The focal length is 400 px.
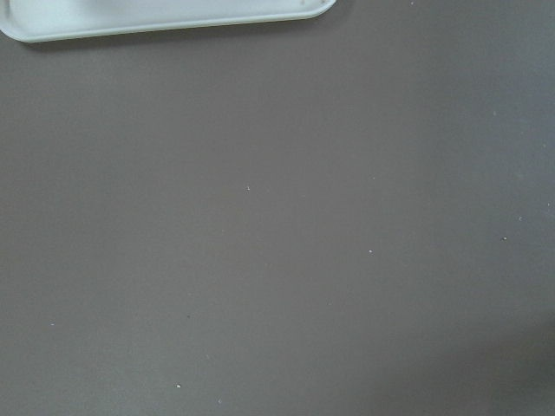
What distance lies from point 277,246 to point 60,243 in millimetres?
192

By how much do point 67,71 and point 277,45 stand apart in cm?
18.6

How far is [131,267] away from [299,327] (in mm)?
154

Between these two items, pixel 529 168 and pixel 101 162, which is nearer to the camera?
pixel 529 168

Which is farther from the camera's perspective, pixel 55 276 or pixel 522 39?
pixel 55 276

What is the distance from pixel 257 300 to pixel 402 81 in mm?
218

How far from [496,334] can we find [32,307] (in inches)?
15.65

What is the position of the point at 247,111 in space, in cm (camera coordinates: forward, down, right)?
(34.2, -8.4, -2.6)

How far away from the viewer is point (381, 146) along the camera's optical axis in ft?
1.093

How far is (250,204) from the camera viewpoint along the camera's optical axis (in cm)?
34.2

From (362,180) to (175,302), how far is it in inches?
7.48

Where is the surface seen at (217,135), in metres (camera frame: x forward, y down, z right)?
(0.344, -0.064, -0.052)

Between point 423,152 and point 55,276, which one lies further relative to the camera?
point 55,276

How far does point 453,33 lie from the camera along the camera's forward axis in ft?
1.075

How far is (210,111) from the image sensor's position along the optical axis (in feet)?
1.130

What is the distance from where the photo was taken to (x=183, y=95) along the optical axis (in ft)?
1.136

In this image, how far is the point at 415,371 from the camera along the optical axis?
33.2 centimetres

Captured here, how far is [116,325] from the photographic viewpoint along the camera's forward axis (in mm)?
352

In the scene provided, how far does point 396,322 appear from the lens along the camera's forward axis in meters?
0.333

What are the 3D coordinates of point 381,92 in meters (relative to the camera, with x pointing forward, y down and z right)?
(0.333, -0.098, 0.085)

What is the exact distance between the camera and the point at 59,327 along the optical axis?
357 millimetres
